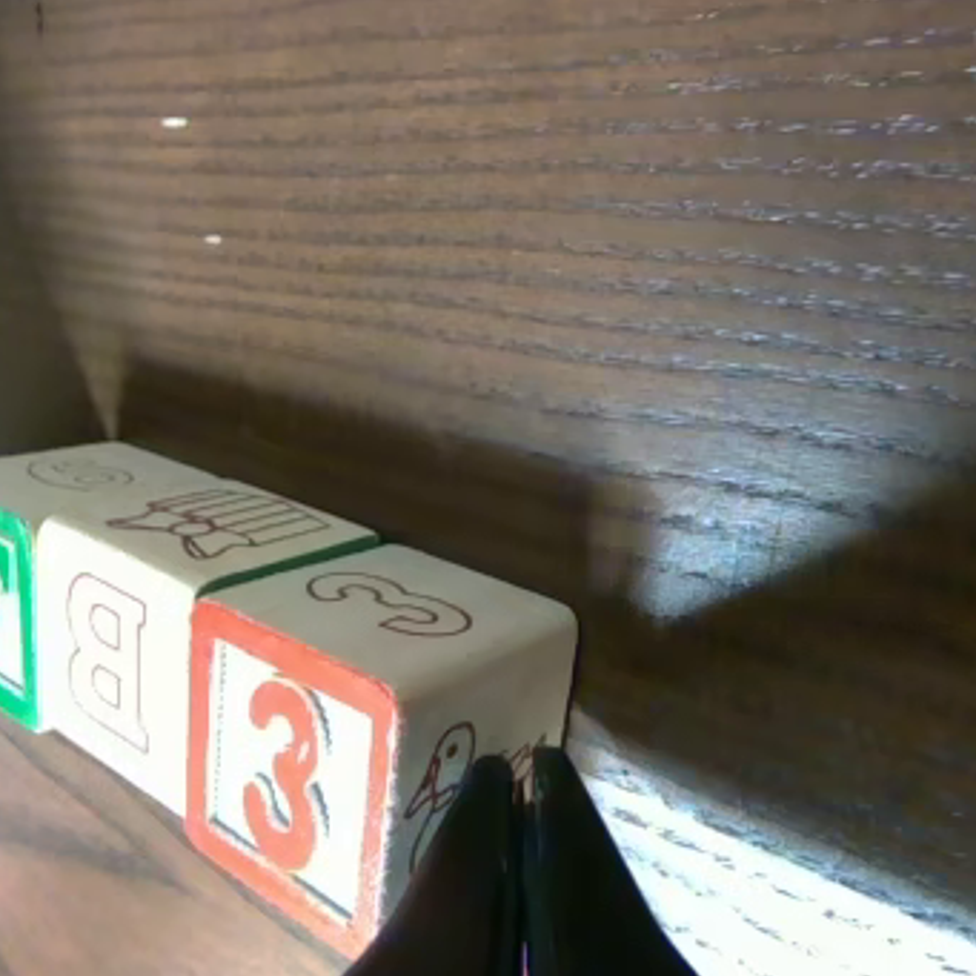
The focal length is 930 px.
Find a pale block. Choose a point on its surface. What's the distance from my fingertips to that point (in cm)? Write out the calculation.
Where the fingertips would meet: at (501, 832), depth ≈ 9.5 cm
Pale block: at (382, 662), depth ≈ 8.6 cm
Forward = object depth - fingertip depth = 8.6 - 9.5 = -0.9 cm
Right of the fingertips ≈ -1.1 cm
Down from the fingertips ≈ -1.9 cm
Total distance = √(forward² + right² + down²) = √((-0.9)² + (-1.1)² + (-1.9)²) = 2.4 cm
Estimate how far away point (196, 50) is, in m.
0.126
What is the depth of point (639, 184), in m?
0.092
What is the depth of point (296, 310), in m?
0.123
